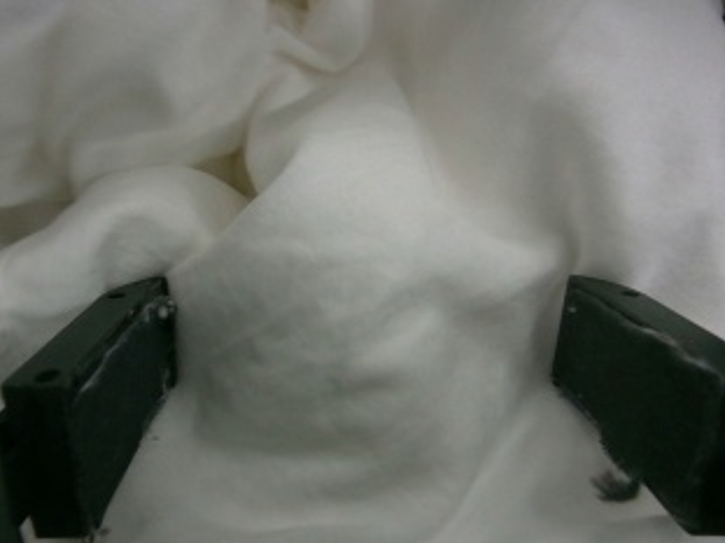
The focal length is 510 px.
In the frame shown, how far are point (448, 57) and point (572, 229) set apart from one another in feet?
0.142

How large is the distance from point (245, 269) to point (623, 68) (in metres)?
0.079

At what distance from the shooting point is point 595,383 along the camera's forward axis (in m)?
0.093

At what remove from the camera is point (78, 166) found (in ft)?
0.361

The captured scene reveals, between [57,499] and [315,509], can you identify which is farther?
[315,509]

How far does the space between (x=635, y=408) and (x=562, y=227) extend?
0.036 m

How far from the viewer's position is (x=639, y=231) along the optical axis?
0.098 m

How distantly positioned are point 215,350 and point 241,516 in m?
0.031

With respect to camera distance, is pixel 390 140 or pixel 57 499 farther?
pixel 390 140

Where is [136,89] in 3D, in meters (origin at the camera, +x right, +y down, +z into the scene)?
(-0.047, -0.038, 0.102)

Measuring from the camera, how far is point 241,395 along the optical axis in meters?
0.094

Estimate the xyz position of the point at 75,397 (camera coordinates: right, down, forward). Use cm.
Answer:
(-3.9, 1.7, 6.5)

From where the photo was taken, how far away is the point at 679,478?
0.249 feet

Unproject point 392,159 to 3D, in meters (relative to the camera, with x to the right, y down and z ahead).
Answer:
(0.005, -0.021, 0.095)

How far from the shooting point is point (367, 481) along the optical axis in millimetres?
94

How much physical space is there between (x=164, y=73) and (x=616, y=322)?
9.7 centimetres

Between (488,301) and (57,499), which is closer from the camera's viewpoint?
(57,499)

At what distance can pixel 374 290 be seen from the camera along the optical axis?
0.089 meters

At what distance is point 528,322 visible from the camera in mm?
105

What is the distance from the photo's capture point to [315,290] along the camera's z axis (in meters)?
0.088

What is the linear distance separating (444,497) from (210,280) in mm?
60
